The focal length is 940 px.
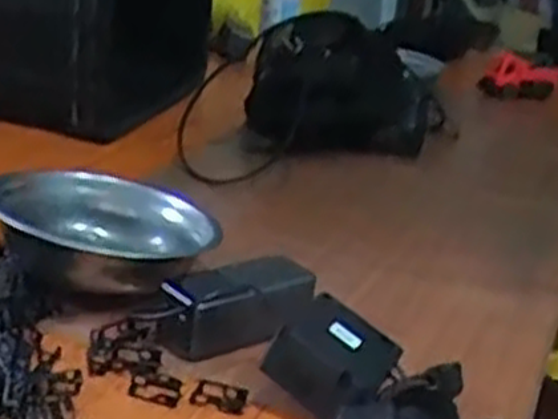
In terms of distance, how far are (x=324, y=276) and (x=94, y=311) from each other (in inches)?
13.09

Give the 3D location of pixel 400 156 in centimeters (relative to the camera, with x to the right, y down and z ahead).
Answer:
(18.5, -8.1, 143.5)

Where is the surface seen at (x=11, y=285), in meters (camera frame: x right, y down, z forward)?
(-0.215, 0.061, 0.764)

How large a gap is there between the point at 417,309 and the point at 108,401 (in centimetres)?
41.3

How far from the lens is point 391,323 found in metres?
1.027

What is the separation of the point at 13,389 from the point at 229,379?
16.7 centimetres

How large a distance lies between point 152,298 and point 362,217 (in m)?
0.416

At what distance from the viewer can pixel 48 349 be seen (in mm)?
735

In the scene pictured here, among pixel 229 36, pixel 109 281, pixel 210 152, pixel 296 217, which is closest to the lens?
pixel 109 281

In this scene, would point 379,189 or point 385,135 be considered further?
point 385,135

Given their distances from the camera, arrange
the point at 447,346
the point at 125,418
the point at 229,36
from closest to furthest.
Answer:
the point at 125,418, the point at 447,346, the point at 229,36

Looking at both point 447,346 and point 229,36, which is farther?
point 229,36

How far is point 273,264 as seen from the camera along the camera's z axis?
0.822 meters

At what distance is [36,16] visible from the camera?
1239 mm

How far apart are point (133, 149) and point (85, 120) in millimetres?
212

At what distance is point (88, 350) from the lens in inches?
28.42

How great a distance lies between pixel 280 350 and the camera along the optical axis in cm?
67.3

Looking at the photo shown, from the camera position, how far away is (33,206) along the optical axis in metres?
0.875

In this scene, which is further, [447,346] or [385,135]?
[385,135]

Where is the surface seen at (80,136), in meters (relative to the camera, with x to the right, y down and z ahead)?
(-0.269, -0.099, 1.288)

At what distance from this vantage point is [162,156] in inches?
57.22

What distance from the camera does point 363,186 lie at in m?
1.268

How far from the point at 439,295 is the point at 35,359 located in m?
0.429
